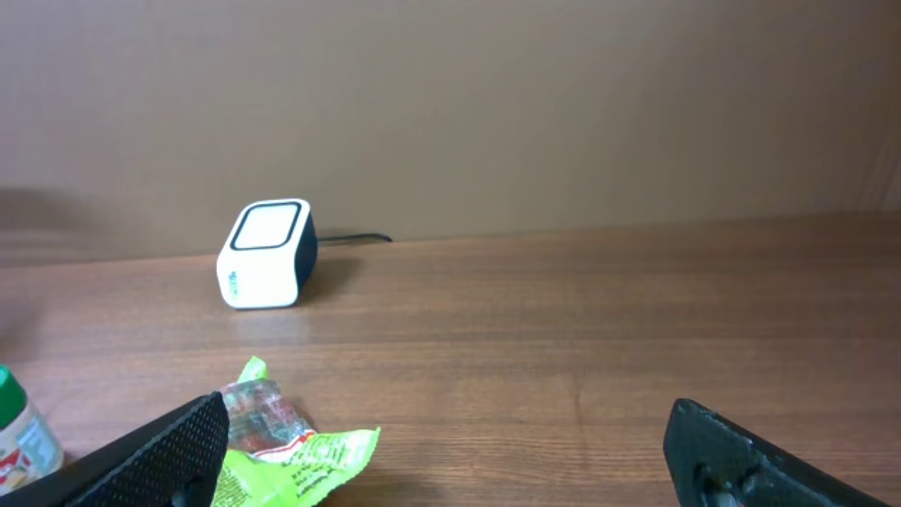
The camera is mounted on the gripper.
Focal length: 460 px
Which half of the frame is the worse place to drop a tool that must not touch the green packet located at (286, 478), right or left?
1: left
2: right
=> 1: left
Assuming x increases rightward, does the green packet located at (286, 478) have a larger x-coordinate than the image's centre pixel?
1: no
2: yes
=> 1: no
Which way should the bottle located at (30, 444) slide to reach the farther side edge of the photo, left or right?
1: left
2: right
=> 2: right
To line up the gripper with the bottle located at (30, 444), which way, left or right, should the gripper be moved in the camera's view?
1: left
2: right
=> 1: left
